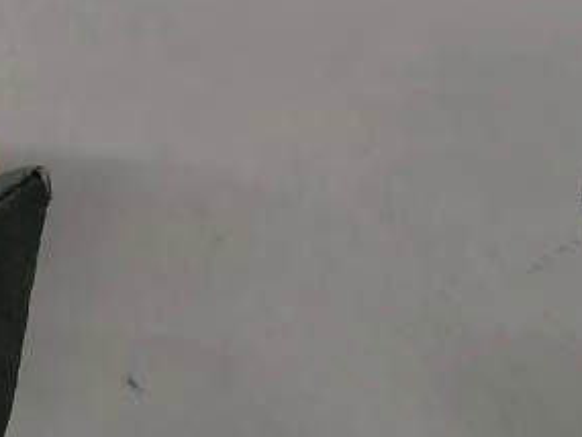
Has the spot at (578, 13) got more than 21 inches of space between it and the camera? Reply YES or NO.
NO
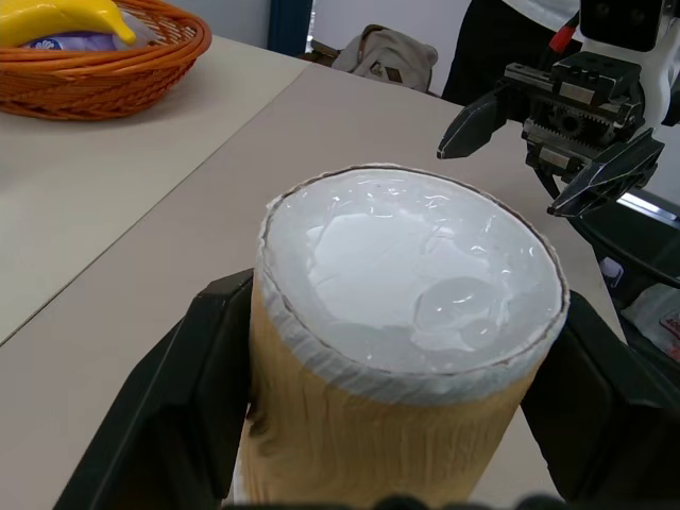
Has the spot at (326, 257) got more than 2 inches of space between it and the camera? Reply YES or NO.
YES
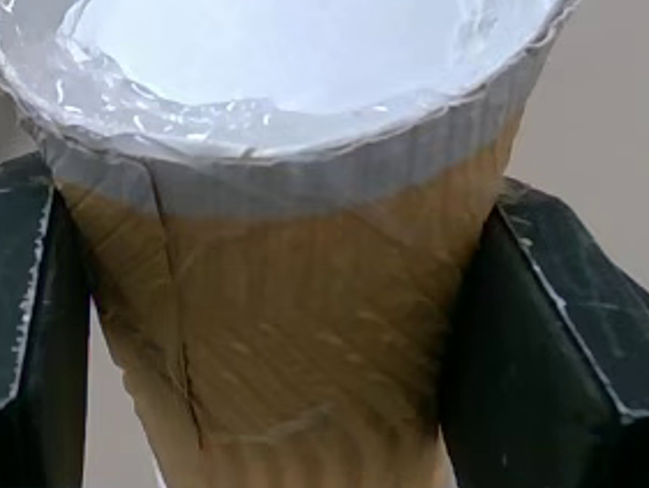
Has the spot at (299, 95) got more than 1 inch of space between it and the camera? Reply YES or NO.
YES
